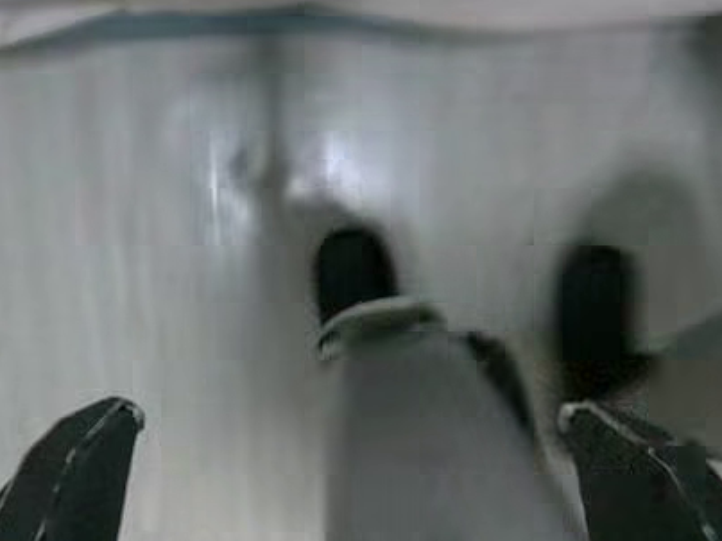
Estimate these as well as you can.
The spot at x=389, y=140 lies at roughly 58.8 centimeters from the camera.
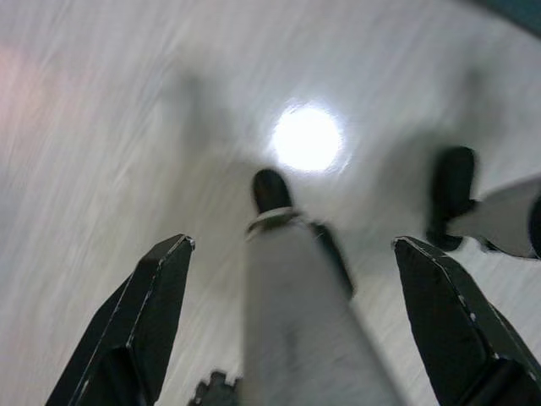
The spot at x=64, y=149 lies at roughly 57.0 centimeters from the camera.
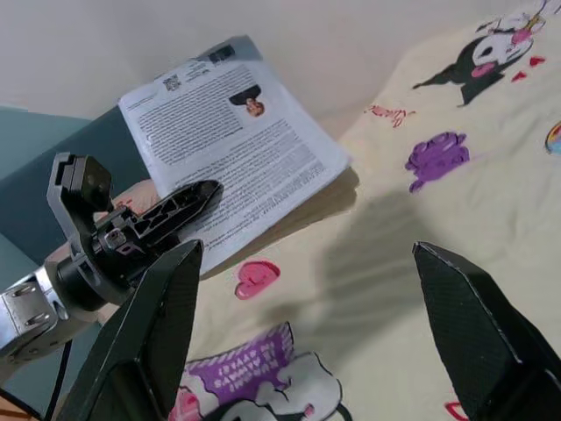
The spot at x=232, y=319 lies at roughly 48.1 centimeters from the camera.
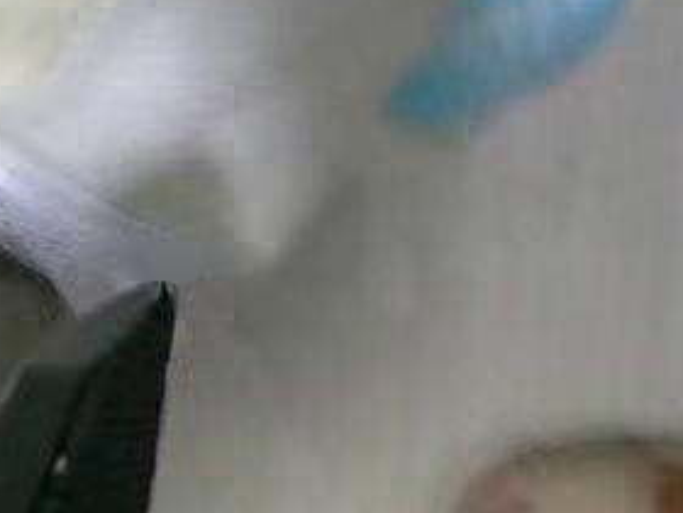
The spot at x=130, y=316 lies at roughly 10.0 centimeters from the camera.
